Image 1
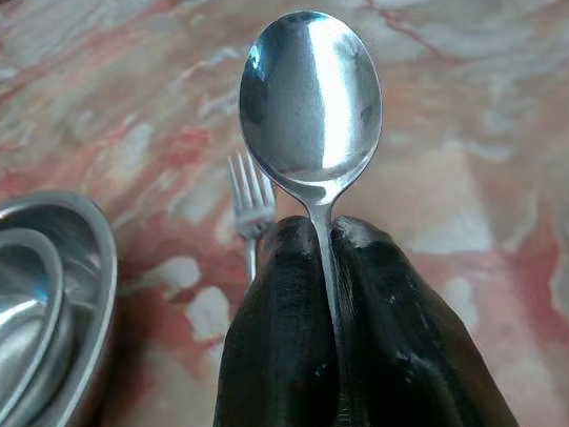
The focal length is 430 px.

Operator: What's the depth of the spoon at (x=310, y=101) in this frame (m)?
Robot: 0.120
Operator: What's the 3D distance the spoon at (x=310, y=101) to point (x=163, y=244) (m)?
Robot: 0.152
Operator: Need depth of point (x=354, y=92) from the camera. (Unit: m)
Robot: 0.121
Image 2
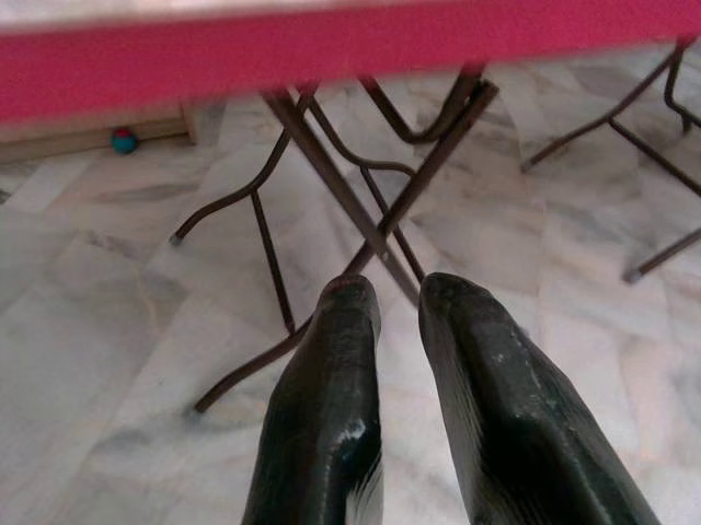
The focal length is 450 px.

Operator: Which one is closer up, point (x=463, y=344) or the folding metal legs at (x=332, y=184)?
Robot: point (x=463, y=344)
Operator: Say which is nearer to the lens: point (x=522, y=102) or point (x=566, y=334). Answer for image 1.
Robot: point (x=566, y=334)
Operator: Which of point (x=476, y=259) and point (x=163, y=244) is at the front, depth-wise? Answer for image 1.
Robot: point (x=476, y=259)
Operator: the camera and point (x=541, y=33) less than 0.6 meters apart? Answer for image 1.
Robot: yes
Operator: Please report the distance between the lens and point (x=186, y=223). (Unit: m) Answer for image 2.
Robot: 0.986
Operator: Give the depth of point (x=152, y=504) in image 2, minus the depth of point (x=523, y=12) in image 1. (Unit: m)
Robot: 0.436
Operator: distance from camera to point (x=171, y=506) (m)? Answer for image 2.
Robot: 0.694
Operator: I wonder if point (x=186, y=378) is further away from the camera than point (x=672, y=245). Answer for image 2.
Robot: no
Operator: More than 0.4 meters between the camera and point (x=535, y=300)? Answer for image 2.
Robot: yes
